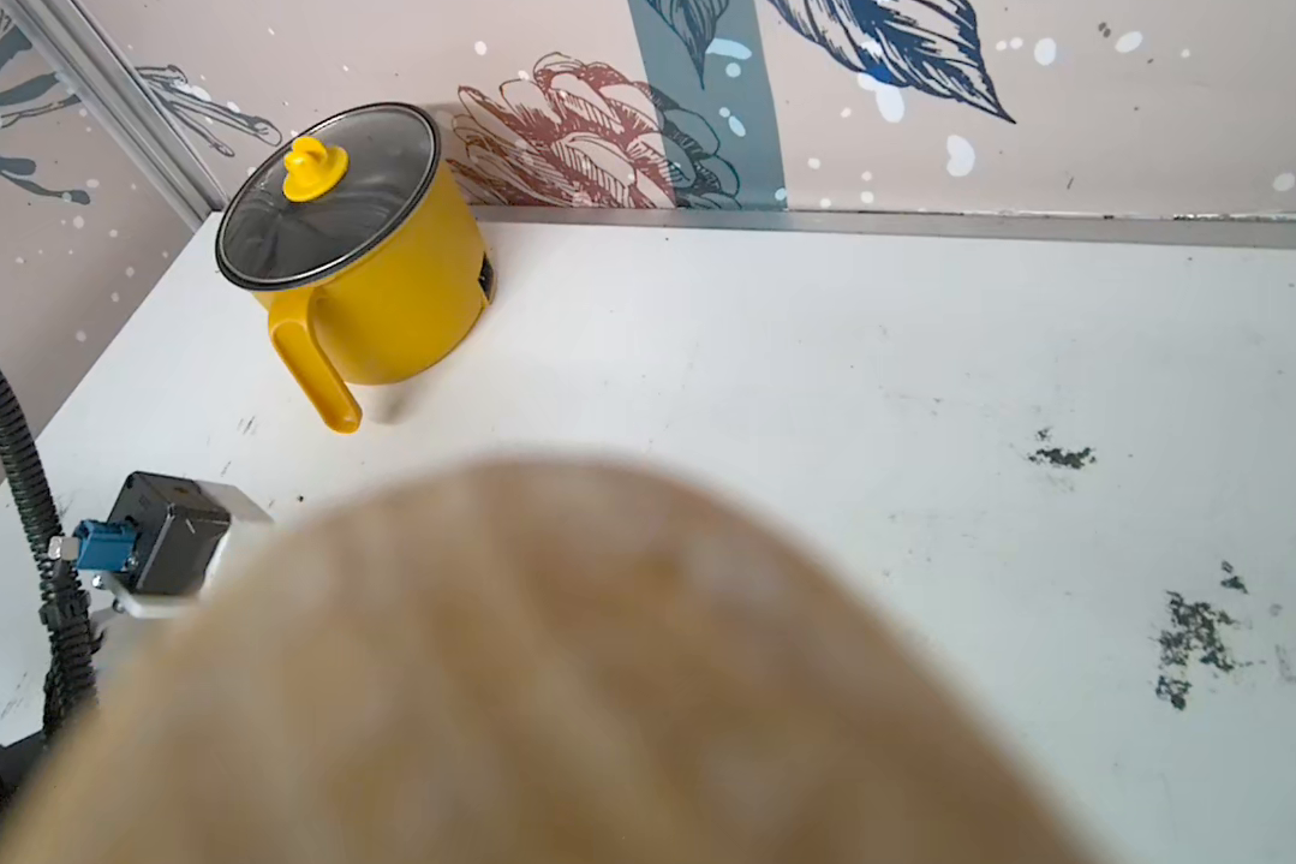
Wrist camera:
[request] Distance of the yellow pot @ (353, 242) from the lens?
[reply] It's about 51.2 centimeters away.
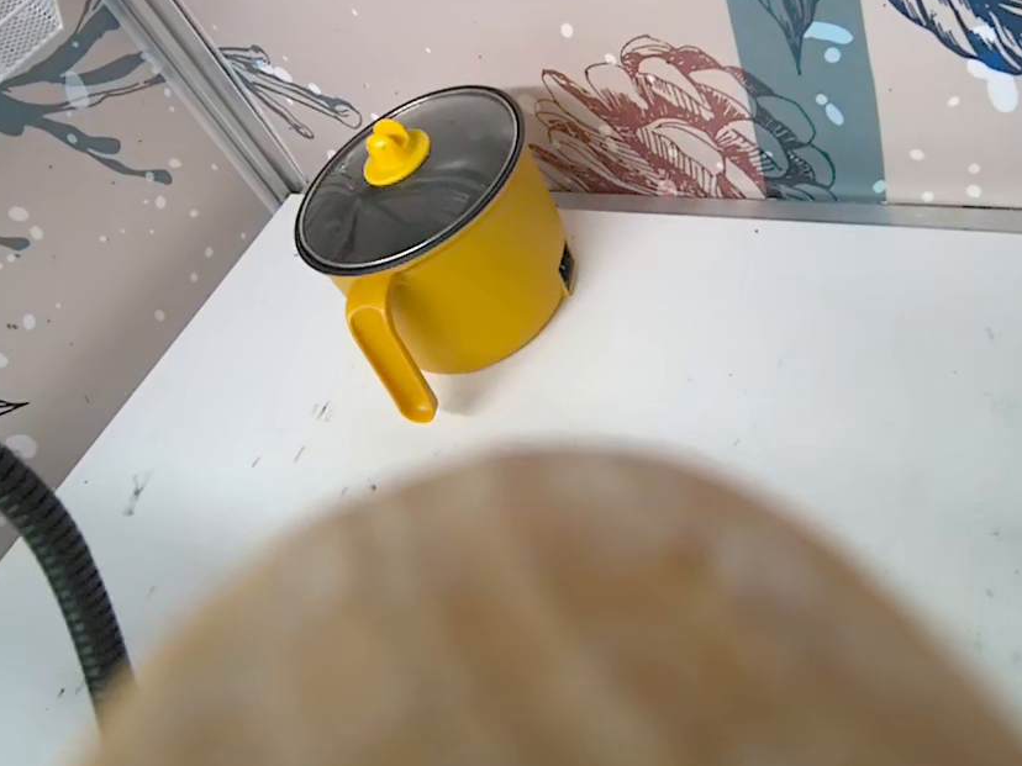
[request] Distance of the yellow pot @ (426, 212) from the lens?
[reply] It's about 52.6 centimeters away.
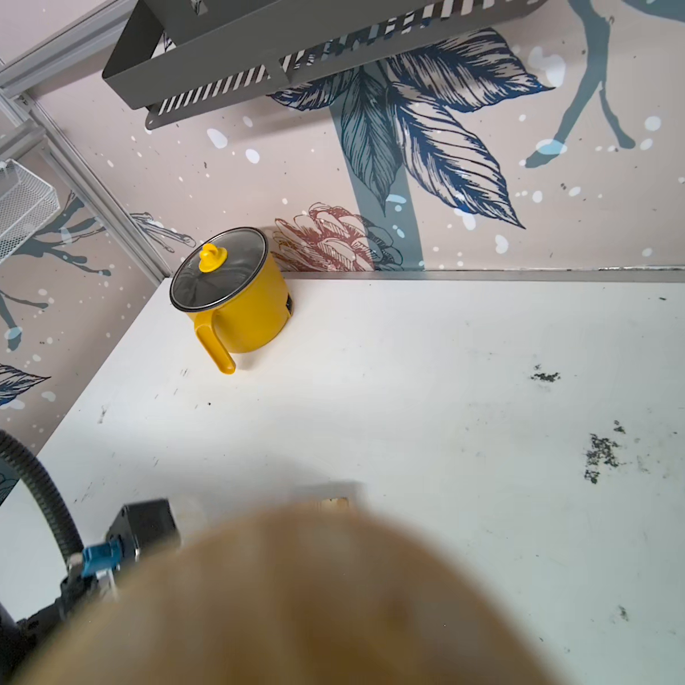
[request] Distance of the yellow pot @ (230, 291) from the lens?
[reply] It's about 55.1 centimeters away.
